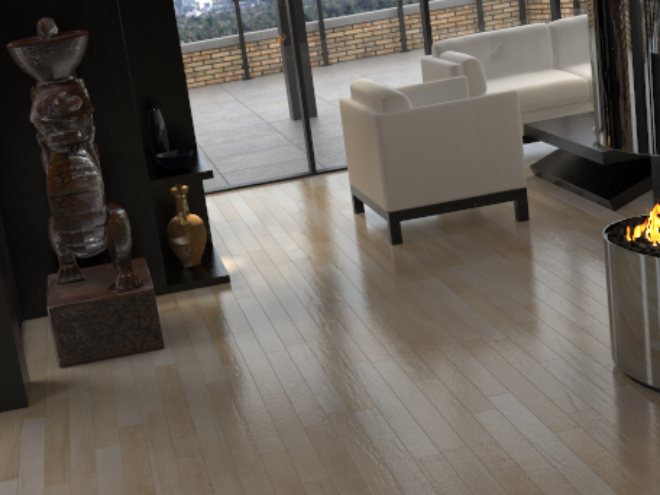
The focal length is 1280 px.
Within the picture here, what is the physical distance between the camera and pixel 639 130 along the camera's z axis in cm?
452

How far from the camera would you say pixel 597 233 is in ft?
23.0

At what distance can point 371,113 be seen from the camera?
7.29 meters

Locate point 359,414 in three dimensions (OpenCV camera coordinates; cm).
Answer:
(11, 65, 493)

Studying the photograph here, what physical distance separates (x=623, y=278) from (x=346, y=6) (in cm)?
516

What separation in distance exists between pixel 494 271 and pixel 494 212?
4.16ft

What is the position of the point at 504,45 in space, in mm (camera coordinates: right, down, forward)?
(1235, -1439, 9436)

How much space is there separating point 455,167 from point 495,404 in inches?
105

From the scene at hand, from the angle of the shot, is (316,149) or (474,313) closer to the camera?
(474,313)

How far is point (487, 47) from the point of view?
9.42m

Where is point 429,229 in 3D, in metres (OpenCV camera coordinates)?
(0.57, -0.10, 7.60)

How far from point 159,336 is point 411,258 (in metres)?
1.65

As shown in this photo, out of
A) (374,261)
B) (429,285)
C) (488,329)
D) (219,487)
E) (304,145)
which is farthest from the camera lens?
(304,145)

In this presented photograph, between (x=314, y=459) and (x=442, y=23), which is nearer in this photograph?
(x=314, y=459)

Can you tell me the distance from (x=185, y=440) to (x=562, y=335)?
5.58 ft

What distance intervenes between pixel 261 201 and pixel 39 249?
2.50 metres

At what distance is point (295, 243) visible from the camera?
7.70 meters

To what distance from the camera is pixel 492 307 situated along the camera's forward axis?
19.7 feet

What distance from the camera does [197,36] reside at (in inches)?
367

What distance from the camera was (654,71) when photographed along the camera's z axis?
4.40 meters

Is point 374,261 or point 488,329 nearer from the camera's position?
point 488,329

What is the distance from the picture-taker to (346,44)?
9564mm

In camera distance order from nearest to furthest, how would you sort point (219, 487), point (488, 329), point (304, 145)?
point (219, 487) < point (488, 329) < point (304, 145)
